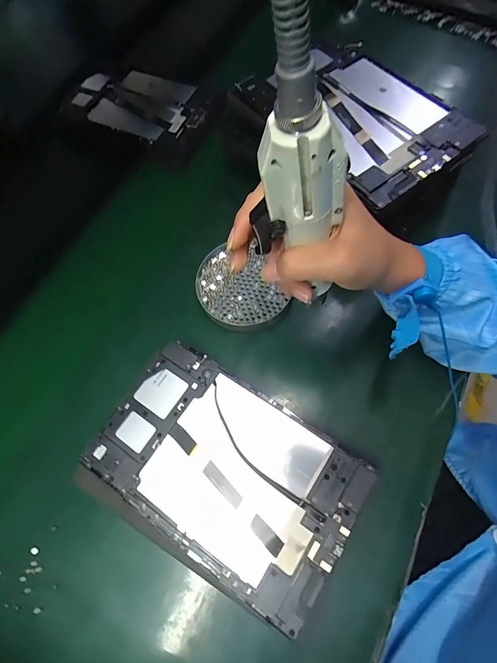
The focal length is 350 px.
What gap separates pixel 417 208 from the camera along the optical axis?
0.384 m

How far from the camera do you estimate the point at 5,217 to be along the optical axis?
0.548 metres

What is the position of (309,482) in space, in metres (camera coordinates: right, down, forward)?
(0.055, 0.136, 0.313)

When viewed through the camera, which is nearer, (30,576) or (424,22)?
(30,576)

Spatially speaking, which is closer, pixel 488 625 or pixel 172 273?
pixel 488 625

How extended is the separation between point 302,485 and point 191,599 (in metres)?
0.140

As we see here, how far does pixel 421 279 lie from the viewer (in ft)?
0.855

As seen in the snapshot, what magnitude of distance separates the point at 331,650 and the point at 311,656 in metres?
0.017

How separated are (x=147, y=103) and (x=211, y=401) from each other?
490 mm

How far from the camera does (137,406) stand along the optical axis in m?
0.350

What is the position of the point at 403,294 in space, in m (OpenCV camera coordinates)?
(0.122, -0.029, 0.272)

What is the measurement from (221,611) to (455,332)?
12.50 inches

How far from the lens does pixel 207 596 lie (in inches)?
12.12

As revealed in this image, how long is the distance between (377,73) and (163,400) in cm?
44.0

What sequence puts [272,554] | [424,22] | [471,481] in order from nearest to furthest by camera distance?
[272,554] → [471,481] → [424,22]

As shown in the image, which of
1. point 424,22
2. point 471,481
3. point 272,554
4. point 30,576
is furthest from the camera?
point 424,22

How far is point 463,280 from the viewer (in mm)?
273

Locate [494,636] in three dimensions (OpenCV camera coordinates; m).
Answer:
(0.179, 0.222, 0.252)

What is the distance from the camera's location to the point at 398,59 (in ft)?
2.112

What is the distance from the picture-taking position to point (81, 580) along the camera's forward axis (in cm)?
31.9

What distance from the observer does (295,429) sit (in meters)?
0.331

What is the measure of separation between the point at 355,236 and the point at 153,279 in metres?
0.317

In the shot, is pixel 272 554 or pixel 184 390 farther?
pixel 184 390
